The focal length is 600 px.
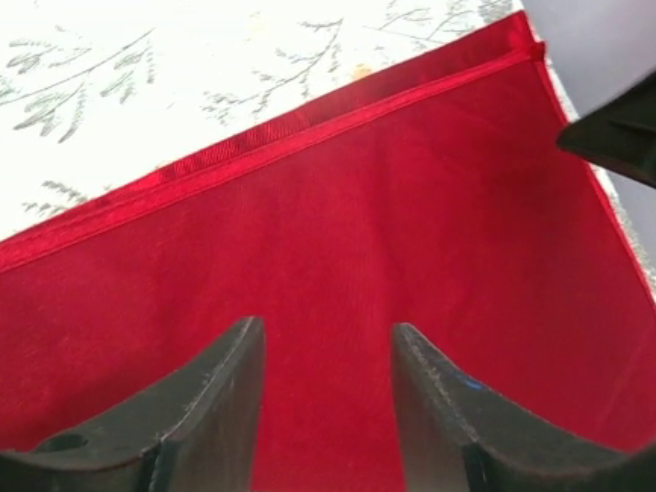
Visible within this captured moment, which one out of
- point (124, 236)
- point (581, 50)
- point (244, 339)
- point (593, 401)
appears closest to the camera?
point (244, 339)

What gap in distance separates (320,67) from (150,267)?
5.45 inches

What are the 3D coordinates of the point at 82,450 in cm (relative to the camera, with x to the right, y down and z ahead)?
(-2.9, 2.4, 6.8)

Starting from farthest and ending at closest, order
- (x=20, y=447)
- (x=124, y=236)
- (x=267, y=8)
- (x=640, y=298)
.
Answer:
(x=640, y=298) → (x=267, y=8) → (x=124, y=236) → (x=20, y=447)

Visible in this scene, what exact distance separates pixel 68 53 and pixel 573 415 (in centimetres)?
32.3

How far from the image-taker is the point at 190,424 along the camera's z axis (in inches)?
3.20

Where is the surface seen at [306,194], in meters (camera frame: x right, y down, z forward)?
(-0.009, -0.022, 0.260)

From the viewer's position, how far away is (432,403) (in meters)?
0.091

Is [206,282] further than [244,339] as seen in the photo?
Yes

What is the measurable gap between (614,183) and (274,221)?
0.368 metres

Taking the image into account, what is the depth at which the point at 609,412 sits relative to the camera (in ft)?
1.232

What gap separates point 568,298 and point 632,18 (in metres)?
0.230

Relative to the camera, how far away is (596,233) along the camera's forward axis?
1.400ft

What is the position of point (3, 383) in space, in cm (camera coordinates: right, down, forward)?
(-9.2, 3.9, 16.6)

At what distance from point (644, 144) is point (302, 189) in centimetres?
19.1

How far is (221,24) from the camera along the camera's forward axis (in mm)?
257

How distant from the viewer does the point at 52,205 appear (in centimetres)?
19.2

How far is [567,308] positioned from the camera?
0.376 m

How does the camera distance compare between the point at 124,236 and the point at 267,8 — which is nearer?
the point at 124,236

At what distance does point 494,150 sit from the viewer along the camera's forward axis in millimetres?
367

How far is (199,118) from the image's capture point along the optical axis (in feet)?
0.778

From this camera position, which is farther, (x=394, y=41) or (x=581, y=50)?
(x=581, y=50)

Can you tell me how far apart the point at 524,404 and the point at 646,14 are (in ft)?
1.035
